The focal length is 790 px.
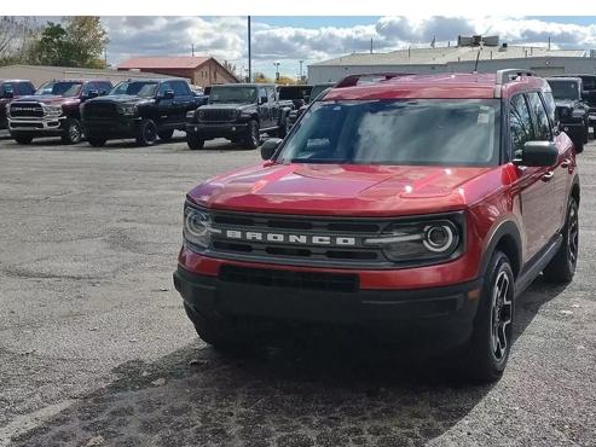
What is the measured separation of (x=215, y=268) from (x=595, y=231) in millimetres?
6702

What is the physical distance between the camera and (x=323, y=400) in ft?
15.1

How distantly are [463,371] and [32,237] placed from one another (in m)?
7.01

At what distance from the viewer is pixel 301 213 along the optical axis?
434cm

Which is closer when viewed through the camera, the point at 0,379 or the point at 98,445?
the point at 98,445

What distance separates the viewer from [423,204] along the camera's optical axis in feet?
14.1

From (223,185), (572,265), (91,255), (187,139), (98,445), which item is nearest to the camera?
(98,445)

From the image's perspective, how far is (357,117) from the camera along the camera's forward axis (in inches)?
227

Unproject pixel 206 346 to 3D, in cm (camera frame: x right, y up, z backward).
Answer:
(-65, -87, -565)

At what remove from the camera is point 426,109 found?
5.62 m

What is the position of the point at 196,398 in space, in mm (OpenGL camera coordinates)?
(-598, -1031, -4694)

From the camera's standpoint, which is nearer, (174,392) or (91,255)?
(174,392)

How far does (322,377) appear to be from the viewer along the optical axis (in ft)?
16.3

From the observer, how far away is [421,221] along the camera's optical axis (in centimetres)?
424

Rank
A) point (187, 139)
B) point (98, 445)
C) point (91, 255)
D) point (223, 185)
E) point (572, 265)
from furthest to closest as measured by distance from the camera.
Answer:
point (187, 139) → point (91, 255) → point (572, 265) → point (223, 185) → point (98, 445)

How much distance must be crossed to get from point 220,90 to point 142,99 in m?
2.67

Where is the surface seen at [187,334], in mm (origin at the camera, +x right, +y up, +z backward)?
(-820, -826, -5950)

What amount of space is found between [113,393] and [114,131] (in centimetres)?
2090

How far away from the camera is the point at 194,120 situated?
24.0m

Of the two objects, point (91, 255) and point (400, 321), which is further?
point (91, 255)

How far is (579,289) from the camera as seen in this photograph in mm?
6996

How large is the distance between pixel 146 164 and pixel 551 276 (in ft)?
45.1

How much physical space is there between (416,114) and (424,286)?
1805 mm
